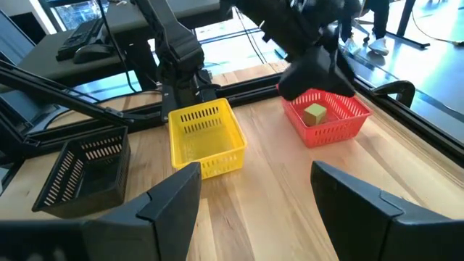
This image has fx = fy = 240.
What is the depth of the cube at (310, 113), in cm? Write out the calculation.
Physical span ≈ 3.8 cm
Edge pixels: (304, 110), (322, 120)
Span in the image = √((322 − 304)² + (120 − 110)²) = 21 px
Depth = focal length × physical span / span in the image = 240 × 3.8 / 21 = 43.4 cm
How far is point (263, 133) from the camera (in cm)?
45.5
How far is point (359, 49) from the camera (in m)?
2.729
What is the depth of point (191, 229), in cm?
9.0
